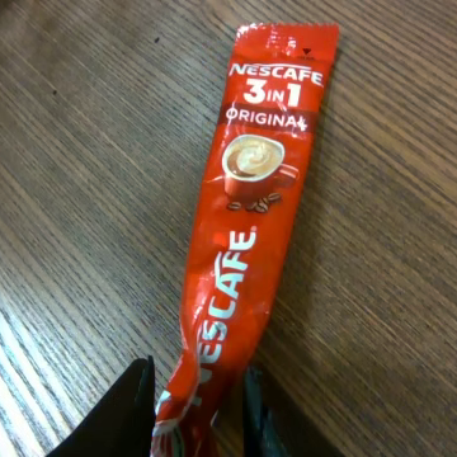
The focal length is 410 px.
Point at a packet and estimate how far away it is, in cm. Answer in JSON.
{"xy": [282, 59], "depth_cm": 13.6}
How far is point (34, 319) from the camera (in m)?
0.136
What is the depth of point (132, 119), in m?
0.151
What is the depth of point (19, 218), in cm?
14.9
